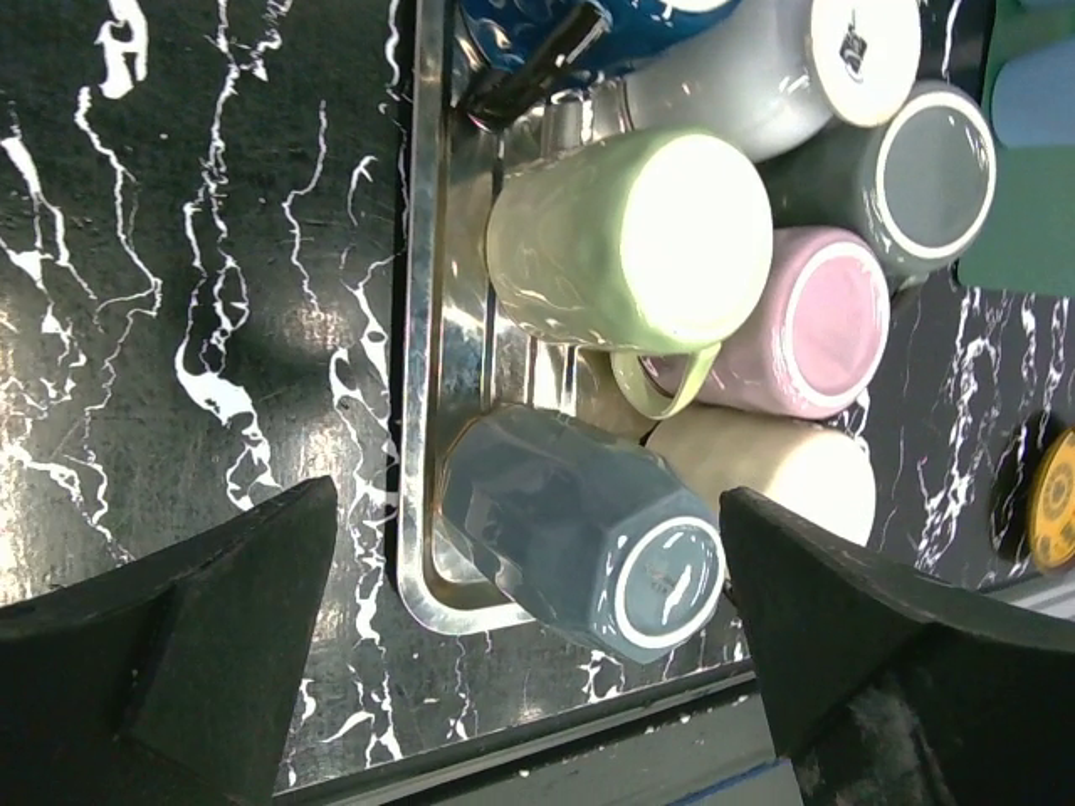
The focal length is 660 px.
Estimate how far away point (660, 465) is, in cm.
23.3
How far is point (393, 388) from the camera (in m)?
0.276
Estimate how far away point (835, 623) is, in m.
0.093
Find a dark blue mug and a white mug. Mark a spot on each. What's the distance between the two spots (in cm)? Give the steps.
Dark blue mug: pixel (509, 29), depth ≈ 25.2 cm
White mug: pixel (790, 66), depth ≈ 25.2 cm
Difference in the image plane ≈ 11.0 cm
Depth difference = 25.2 − 25.2 = 0.0 cm
Total distance = √(difference in the image plane² + depth difference²) = √(11.0² + 0.0²) = 11.0 cm
